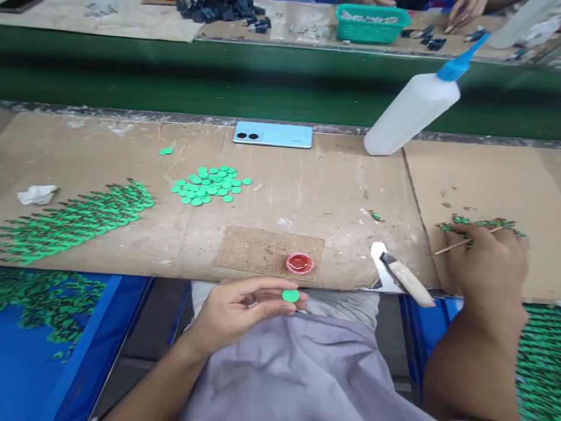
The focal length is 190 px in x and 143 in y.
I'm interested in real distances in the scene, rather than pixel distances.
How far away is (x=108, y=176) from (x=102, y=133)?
13.2cm

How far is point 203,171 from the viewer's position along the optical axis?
1.125ft

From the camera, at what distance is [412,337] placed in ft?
1.547

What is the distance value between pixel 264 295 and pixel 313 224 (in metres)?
0.166

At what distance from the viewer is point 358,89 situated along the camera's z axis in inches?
18.47

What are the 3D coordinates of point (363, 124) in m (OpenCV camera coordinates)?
(0.192, -0.267, 0.445)

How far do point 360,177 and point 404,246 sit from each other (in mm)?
181

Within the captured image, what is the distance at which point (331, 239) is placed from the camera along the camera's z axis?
0.318 m

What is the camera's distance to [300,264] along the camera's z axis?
0.291 m

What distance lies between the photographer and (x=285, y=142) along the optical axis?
38.1 cm

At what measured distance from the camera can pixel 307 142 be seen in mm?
387

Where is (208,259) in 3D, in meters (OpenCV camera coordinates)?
(-0.114, 0.102, 0.289)

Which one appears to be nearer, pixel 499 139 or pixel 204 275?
pixel 204 275

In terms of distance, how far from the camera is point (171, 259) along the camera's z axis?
28.6cm

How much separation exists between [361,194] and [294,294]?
0.263 m

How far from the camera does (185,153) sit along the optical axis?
1.173 ft

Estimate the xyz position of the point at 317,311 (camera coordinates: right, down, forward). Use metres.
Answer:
(0.075, 0.273, 0.386)

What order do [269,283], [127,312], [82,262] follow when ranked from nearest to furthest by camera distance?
[269,283] < [82,262] < [127,312]

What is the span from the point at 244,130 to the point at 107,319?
575 mm

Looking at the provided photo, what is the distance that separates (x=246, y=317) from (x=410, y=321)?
0.517m

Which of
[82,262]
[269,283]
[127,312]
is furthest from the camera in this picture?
[127,312]

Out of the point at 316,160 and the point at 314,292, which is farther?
the point at 314,292

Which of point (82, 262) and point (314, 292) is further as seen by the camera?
point (314, 292)
